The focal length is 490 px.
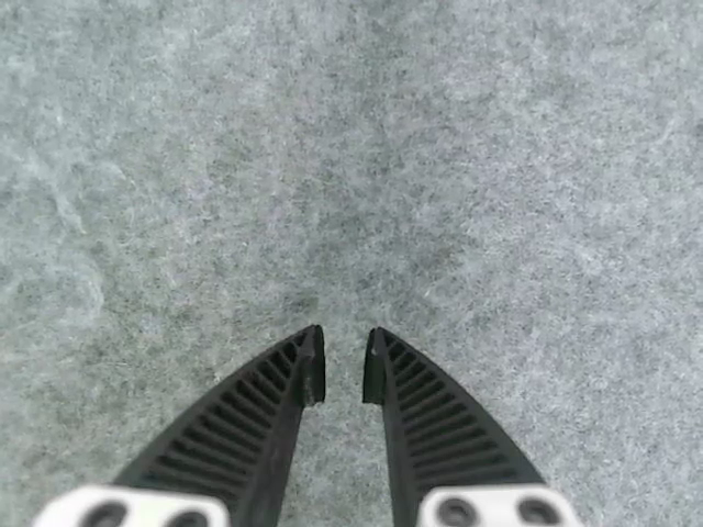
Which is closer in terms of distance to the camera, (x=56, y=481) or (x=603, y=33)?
(x=56, y=481)

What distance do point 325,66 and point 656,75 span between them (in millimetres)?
123

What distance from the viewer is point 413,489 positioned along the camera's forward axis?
3.21 inches

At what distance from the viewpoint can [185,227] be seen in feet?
0.55

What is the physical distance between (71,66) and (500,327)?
6.81 inches

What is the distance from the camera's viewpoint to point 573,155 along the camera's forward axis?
17.9 centimetres

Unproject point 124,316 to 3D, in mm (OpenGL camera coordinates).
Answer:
(-77, -17, -162)

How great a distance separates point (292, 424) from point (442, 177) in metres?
0.10

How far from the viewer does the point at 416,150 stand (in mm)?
176

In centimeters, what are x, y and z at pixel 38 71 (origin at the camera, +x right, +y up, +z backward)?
(-11.2, 6.6, -17.0)

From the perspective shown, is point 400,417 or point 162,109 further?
point 162,109

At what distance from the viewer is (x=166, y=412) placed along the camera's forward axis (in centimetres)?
15.9

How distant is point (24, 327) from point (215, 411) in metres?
0.10

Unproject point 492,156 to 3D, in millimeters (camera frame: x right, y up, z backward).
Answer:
(47, 39, -178)

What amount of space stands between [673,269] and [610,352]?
0.04 metres

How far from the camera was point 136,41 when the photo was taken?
0.17 m

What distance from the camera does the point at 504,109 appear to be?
180 mm

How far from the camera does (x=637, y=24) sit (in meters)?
0.19

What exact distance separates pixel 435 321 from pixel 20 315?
135 mm

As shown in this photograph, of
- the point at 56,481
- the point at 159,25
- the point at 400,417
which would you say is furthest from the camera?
the point at 159,25

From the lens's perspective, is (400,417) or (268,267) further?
(268,267)

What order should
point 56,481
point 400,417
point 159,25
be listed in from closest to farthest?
point 400,417
point 56,481
point 159,25

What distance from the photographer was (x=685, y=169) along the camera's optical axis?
0.18 m
